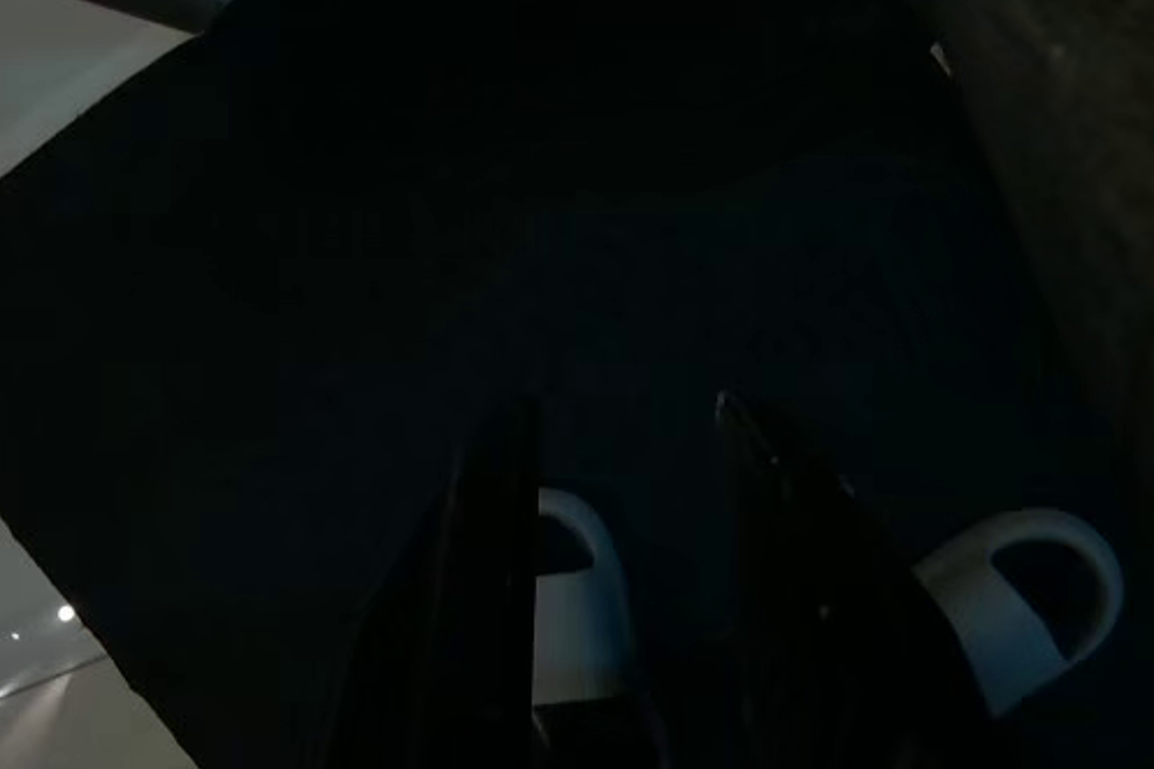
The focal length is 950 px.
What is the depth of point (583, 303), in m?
0.508
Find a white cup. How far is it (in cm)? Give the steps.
Position in the image: (1006, 640)
Edges: (990, 518), (1069, 665)
Span in pixels = sqrt((1069 - 990)^2 + (665 - 518)^2) = 167 px
Actual span: about 8.3 cm
Depth = focal length * actual span / span in pixels = 950 * 8.3 / 167 = 47.2 cm
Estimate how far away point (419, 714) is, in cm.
6.4
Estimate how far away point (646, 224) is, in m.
0.491
